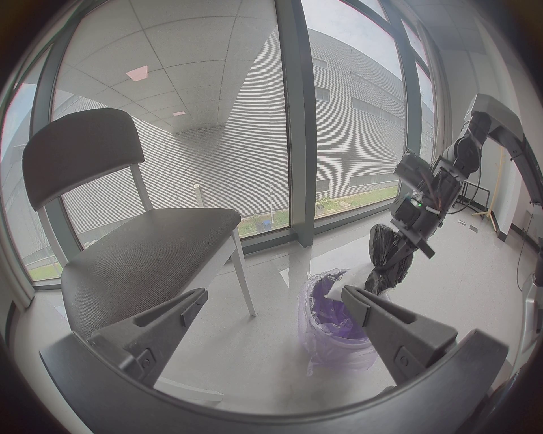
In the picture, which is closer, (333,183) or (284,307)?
(284,307)

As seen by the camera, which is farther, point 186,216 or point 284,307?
point 284,307

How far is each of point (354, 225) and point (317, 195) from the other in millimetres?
401

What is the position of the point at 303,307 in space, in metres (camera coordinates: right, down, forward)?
(0.078, 0.217, 0.317)

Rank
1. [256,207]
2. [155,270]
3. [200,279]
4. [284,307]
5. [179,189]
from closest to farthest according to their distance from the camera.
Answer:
[155,270] → [200,279] → [284,307] → [179,189] → [256,207]

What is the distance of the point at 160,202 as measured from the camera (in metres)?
0.627

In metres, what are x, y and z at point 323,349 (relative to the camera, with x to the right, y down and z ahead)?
(0.111, 0.280, 0.237)

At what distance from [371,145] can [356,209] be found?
54.1 cm

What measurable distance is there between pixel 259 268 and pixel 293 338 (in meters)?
0.379

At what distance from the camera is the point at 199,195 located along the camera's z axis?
2.269ft

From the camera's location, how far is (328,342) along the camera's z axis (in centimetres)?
22.8

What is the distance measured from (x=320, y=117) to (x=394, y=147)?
0.938m

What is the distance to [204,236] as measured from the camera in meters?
0.237

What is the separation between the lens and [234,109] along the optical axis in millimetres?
581

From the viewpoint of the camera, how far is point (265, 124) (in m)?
0.658

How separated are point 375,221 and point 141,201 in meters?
1.493

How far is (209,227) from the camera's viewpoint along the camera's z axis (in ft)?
0.856

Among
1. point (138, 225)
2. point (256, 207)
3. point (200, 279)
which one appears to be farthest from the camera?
point (256, 207)

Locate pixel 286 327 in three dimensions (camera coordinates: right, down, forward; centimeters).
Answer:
(5.5, 39.6, 45.4)

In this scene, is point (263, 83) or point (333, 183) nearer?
point (263, 83)

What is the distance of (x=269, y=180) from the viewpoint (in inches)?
31.05

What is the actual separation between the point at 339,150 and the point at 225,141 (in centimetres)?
71.3

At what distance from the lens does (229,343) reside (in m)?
0.399
